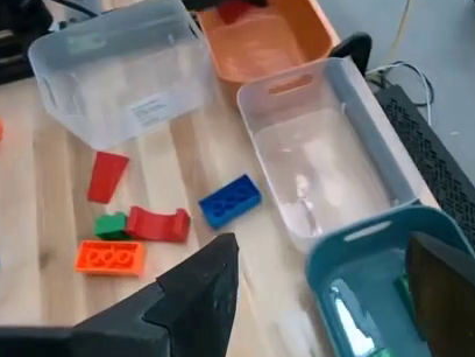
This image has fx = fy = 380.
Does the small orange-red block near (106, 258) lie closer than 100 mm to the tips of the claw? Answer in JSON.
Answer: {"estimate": false}
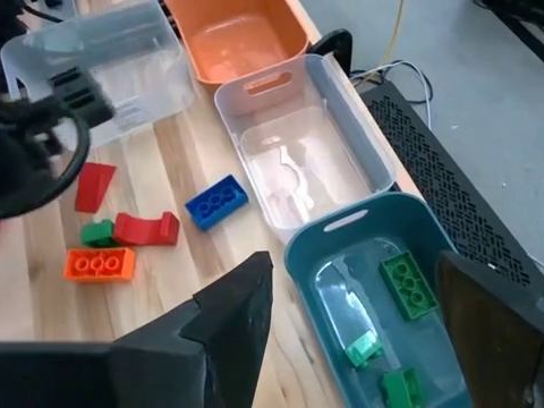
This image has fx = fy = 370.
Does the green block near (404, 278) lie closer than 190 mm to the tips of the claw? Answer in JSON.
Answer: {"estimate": false}
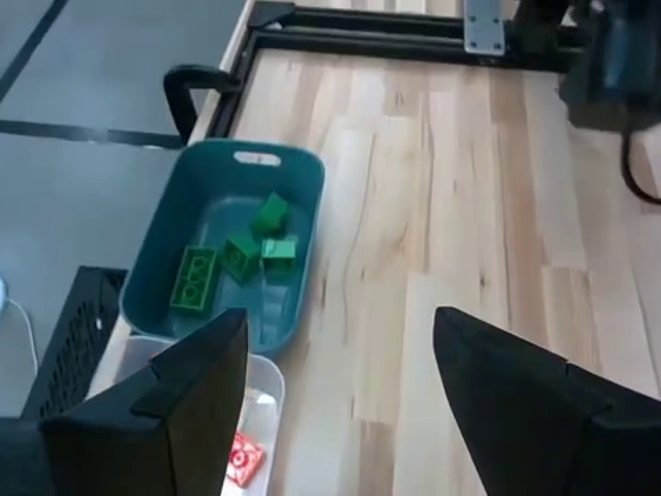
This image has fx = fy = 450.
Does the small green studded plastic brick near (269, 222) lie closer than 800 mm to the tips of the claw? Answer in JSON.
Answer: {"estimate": true}
